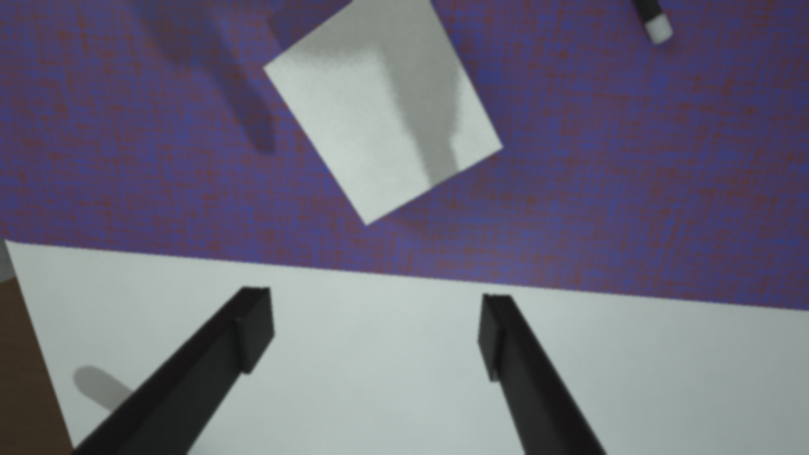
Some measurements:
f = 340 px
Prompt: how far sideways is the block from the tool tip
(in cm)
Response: right by 0.1 centimeters

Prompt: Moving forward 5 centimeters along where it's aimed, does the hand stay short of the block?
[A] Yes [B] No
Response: B

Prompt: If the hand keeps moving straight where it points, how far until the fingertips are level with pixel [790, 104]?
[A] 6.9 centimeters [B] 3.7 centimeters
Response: A

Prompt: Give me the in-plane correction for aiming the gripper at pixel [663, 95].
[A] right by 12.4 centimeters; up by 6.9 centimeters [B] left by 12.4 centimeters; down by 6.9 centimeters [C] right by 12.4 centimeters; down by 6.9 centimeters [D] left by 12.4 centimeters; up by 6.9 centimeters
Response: A

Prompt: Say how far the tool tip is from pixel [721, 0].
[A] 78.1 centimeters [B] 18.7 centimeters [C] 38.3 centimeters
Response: B

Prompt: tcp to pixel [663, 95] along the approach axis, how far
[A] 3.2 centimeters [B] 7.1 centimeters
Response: B

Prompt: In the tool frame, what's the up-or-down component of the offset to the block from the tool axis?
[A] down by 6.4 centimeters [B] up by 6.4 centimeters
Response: B

